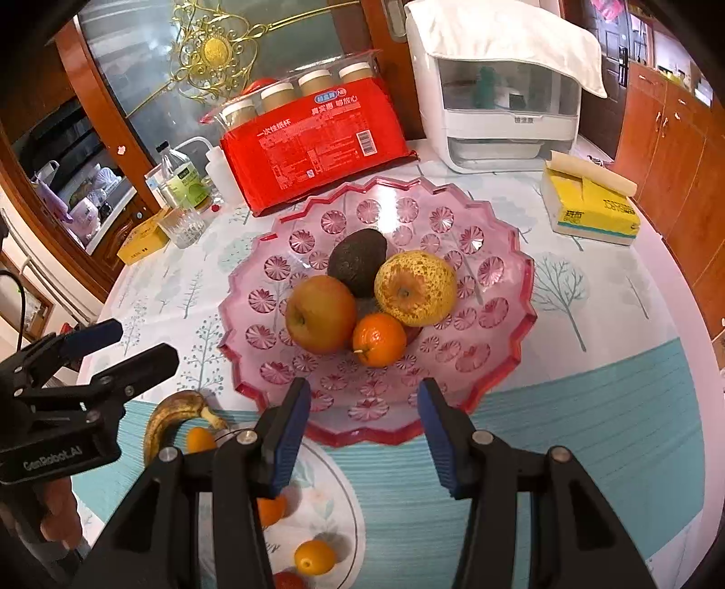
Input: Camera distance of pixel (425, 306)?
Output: 21.4 cm
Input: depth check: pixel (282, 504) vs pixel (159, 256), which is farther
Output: Pixel (159, 256)
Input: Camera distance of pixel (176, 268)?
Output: 42.8 cm
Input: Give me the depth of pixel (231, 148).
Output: 34.0 cm
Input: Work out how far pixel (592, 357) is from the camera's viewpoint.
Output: 19.6 cm
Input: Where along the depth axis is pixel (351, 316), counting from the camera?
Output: 21.9 cm
